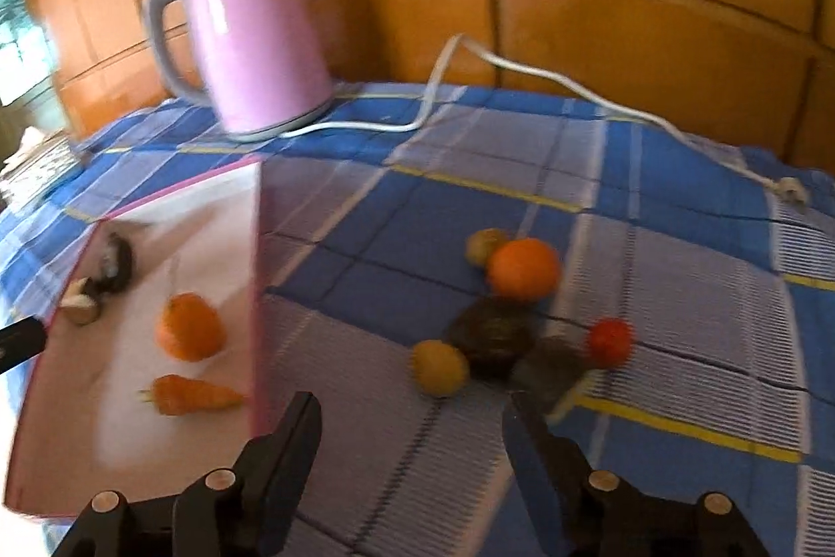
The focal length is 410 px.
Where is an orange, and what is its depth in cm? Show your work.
Location: (525, 268)
Edges: (487, 270), (560, 270)
Apparent size = 560 - 487 = 73 px
Actual size ≈ 4.1 cm
Depth = focal length × actual size / apparent size = 410 × 4.1 / 73 = 23.0 cm
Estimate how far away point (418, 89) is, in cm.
47.0
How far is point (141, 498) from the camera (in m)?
0.159
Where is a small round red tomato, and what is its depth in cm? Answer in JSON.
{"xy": [611, 340], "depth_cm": 18.6}
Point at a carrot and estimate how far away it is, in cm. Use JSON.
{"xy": [177, 395], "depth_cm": 18.5}
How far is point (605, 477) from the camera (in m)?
0.073
